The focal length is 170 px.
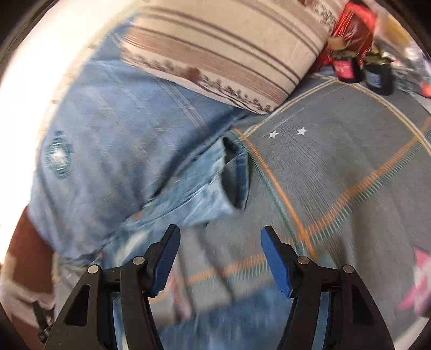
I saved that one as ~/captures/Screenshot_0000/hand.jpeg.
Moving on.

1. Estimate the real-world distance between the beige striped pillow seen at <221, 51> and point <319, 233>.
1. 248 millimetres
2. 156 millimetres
1
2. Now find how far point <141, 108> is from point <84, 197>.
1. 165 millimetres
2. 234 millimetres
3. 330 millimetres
3
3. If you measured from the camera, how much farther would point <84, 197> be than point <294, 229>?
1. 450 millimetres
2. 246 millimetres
2
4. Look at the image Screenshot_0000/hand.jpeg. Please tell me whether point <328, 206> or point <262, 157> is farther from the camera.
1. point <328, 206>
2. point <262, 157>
2
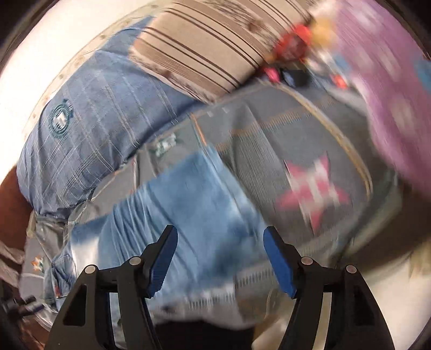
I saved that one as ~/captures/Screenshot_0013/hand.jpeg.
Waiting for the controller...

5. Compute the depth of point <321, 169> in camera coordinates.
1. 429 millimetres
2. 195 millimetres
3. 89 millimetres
2
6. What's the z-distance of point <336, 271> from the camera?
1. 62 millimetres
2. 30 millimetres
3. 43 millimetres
1
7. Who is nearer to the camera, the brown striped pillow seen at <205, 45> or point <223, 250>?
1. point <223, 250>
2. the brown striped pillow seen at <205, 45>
1
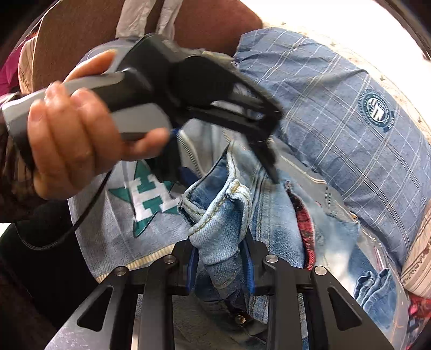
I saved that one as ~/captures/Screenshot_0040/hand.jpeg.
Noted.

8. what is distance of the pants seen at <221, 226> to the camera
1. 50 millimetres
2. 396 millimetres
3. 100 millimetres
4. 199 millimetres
3
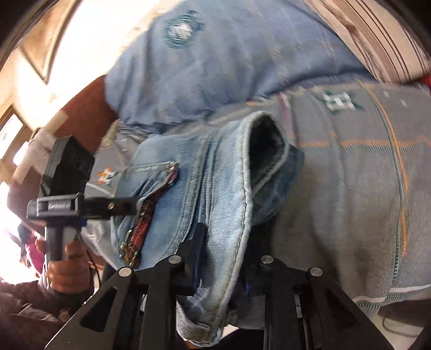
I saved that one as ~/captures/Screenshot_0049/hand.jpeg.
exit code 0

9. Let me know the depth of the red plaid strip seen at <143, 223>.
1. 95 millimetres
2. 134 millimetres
2
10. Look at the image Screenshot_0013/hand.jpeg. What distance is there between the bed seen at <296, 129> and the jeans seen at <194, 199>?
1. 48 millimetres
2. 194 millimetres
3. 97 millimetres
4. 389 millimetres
2
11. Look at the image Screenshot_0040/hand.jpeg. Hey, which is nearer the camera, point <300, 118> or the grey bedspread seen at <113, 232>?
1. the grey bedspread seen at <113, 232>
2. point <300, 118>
1
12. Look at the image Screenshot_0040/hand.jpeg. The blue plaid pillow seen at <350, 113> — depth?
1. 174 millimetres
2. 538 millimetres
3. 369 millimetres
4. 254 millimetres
3
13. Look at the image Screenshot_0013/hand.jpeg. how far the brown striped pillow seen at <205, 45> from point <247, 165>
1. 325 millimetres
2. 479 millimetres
1
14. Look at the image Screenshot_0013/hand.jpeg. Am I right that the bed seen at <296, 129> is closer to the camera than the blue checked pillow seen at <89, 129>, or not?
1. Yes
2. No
1
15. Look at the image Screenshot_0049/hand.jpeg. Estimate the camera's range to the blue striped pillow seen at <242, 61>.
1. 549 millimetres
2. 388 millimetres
2
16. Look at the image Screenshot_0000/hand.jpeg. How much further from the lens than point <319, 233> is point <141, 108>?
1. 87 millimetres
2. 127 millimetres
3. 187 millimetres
3
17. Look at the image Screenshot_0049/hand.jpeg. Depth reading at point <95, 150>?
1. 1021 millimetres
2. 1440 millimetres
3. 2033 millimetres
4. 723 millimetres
4
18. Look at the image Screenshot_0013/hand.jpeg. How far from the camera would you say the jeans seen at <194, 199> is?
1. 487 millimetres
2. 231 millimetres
2
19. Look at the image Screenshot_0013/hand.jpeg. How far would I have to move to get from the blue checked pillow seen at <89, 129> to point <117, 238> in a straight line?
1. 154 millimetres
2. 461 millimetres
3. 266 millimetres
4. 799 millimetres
2
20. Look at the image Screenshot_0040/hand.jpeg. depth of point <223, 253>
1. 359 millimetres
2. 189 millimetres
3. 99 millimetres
3
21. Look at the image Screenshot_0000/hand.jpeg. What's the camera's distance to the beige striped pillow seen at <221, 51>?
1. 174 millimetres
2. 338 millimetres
1
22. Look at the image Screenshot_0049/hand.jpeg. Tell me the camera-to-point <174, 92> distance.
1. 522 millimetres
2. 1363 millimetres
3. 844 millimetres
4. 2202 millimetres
1
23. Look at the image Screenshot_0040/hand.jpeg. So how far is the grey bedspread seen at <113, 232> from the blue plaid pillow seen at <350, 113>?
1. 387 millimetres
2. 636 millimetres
2
